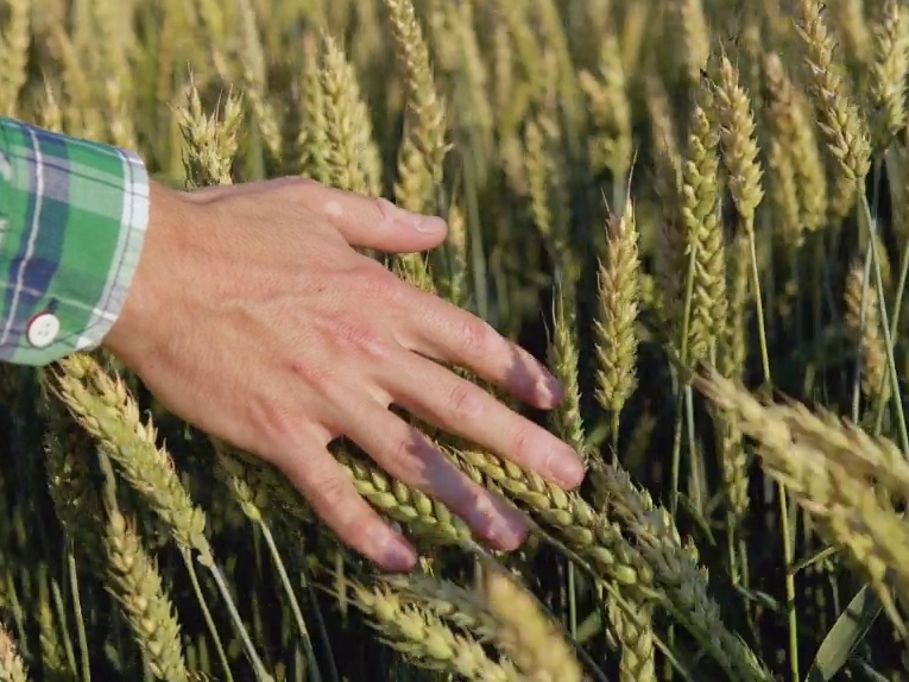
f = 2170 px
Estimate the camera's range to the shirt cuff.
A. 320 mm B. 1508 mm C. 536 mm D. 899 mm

D. 899 mm

